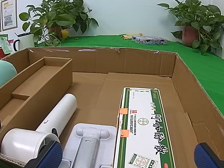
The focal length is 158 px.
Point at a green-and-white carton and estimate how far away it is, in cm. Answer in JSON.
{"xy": [142, 132], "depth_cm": 17.3}
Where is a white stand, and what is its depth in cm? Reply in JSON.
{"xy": [88, 147], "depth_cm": 16.7}
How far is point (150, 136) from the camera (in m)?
0.167
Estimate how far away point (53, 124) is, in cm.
18.0
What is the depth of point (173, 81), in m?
0.369
